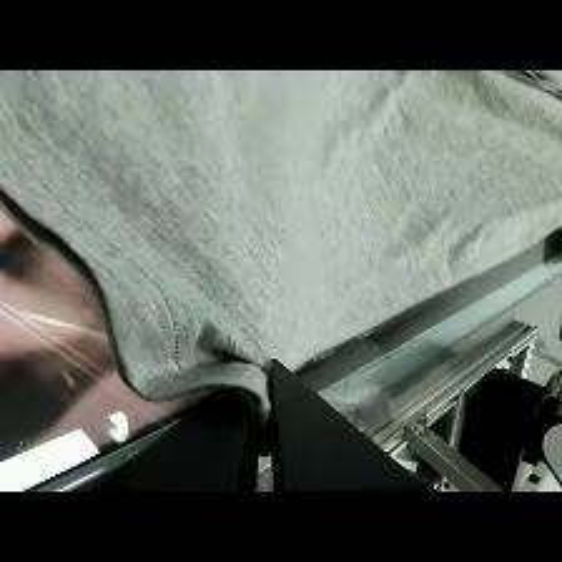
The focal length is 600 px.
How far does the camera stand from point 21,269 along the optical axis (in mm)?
268

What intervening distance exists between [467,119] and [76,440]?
42.9 centimetres

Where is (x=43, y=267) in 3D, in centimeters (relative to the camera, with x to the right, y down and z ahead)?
(-9.9, -1.1, 27.4)

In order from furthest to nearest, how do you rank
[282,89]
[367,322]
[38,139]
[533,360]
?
1. [533,360]
2. [367,322]
3. [282,89]
4. [38,139]

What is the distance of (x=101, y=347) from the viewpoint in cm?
31.2

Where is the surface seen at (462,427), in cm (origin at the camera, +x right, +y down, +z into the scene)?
(24.1, 16.5, 72.2)

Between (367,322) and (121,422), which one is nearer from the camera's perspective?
(121,422)

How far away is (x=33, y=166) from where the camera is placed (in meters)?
0.255

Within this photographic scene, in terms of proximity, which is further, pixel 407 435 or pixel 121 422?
pixel 407 435

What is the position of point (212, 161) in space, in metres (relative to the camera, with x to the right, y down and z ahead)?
(-0.027, -0.069, 0.322)

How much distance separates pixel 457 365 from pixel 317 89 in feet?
1.504

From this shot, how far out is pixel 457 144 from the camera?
0.544m

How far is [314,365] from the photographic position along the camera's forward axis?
1.643 feet

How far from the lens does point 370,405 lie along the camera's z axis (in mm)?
568

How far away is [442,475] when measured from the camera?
56.3 centimetres

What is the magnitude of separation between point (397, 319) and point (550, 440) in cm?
23.3

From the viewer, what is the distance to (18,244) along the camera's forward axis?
263 millimetres

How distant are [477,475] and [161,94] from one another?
45.1cm

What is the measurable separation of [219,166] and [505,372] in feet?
1.806

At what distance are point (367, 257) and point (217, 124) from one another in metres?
0.214

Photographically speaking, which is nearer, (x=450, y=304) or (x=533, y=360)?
(x=450, y=304)

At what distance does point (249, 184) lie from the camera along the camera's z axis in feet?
1.164

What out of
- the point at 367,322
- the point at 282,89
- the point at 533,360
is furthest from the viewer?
the point at 533,360
